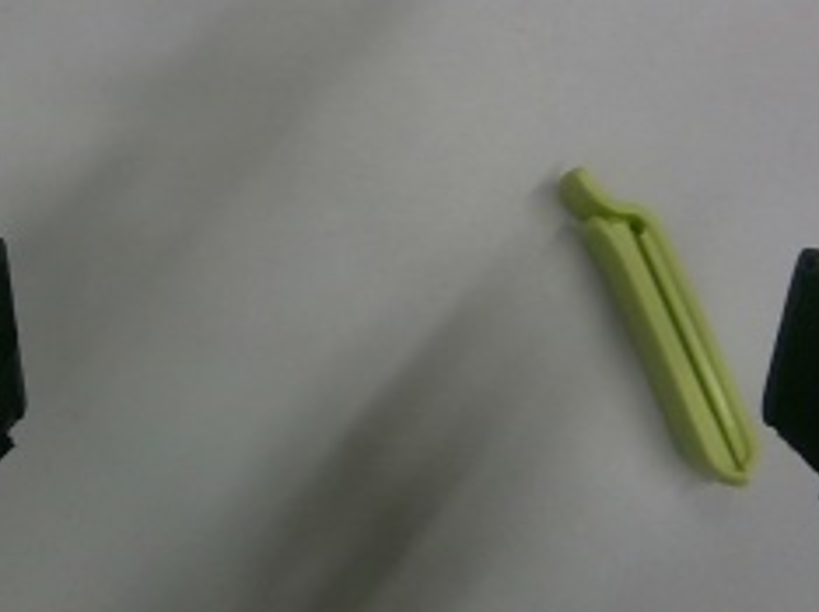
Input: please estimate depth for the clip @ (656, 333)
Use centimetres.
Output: 14.4cm
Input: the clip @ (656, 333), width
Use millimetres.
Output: 14mm
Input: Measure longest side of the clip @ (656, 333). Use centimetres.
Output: 6.1cm
